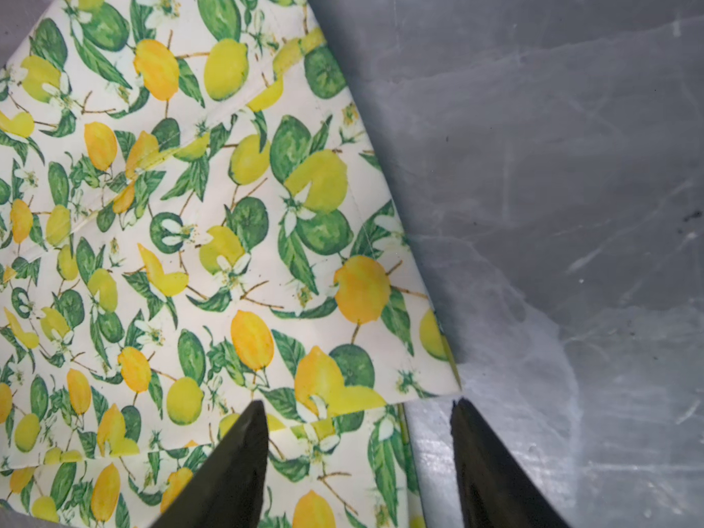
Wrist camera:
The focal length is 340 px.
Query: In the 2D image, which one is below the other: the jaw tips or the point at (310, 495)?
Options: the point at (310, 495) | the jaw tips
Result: the point at (310, 495)
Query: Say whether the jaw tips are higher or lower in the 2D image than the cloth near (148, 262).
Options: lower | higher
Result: lower
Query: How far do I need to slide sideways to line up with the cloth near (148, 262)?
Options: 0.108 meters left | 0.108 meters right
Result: 0.108 meters left
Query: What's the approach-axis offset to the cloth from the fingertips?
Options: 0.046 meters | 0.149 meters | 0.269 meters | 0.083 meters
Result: 0.083 meters
